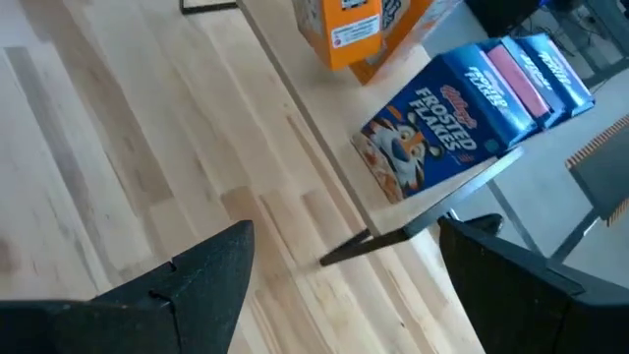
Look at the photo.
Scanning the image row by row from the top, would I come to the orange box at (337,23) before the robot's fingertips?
yes
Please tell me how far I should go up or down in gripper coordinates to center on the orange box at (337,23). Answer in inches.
3.0 up
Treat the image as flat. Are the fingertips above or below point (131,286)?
above
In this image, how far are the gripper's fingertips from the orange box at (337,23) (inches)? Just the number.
6.1
